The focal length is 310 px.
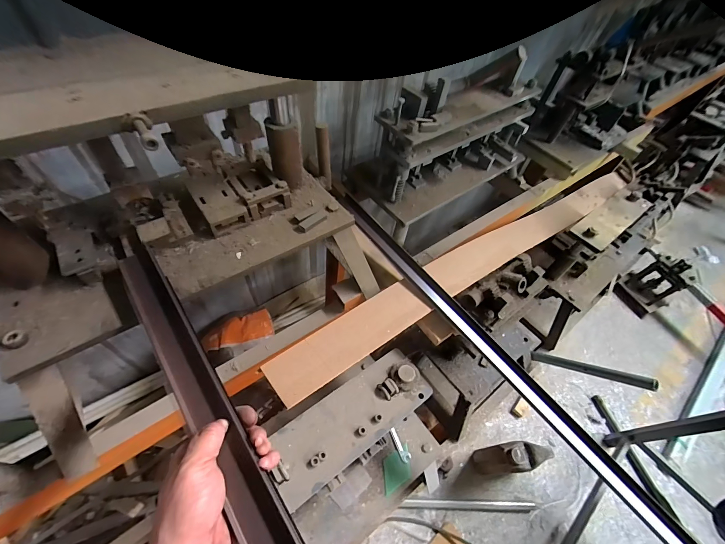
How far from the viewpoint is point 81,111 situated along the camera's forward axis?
32.8 cm

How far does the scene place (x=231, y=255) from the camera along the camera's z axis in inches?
18.62

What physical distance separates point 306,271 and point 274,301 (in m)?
0.18

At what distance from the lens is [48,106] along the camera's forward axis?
1.052ft

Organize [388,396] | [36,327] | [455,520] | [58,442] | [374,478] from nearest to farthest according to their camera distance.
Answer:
[36,327]
[58,442]
[388,396]
[374,478]
[455,520]

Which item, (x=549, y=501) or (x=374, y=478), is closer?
(x=374, y=478)

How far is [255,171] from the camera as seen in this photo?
0.59m

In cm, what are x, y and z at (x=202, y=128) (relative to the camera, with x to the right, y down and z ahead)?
(-21.5, -19.3, 42.3)

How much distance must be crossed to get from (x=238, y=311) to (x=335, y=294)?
68.4 cm

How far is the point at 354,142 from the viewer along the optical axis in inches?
40.52

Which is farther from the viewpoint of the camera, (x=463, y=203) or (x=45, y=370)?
(x=463, y=203)

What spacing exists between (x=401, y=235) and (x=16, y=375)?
2.300ft

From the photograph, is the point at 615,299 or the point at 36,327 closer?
the point at 36,327

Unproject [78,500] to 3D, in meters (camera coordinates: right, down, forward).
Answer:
(-0.896, 0.718, 0.991)

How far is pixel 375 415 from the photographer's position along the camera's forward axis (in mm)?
599

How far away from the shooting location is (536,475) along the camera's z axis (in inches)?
49.24

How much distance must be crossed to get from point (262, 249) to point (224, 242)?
58mm

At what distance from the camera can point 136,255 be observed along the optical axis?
0.44 m

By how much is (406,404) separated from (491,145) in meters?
0.78

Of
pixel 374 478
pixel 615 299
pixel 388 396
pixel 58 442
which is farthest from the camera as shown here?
pixel 615 299

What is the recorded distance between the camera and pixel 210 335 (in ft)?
3.57

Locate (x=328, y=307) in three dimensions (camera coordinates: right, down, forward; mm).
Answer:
(-75, 79, 699)

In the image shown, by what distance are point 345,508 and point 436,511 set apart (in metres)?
0.69
